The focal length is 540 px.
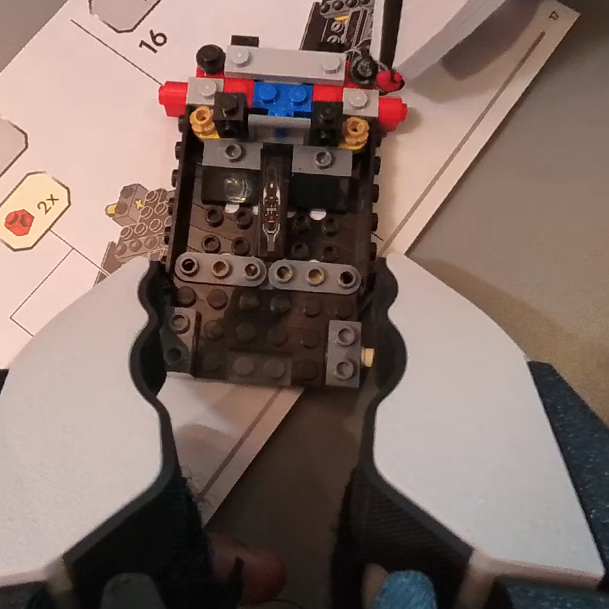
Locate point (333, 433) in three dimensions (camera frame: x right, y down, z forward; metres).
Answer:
(0.007, 0.033, 0.142)

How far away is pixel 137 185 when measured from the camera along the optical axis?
5.90 inches

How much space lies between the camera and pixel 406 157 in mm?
158

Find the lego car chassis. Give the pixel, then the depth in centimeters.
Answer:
(273, 245), 13.9 centimeters

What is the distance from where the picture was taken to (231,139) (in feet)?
0.469

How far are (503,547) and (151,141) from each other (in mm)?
135

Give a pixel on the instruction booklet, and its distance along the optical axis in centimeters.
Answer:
(59, 99), 15.4 centimeters

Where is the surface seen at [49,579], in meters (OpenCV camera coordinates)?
(-0.030, 0.031, 0.060)

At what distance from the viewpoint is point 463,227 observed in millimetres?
156

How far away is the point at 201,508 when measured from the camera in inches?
5.26

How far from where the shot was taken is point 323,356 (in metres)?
0.136

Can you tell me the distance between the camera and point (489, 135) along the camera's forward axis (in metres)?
0.161

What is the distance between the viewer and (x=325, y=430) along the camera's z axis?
142mm
